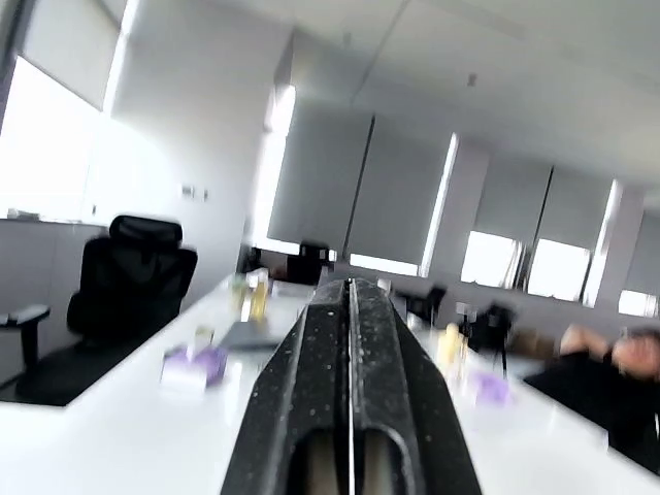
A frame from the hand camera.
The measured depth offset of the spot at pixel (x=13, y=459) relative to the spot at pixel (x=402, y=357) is 14 inches.
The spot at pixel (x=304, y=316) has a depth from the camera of 3 inches.
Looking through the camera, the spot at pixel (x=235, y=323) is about 45 inches away.
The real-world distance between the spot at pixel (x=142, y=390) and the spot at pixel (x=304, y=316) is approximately 29 inches.
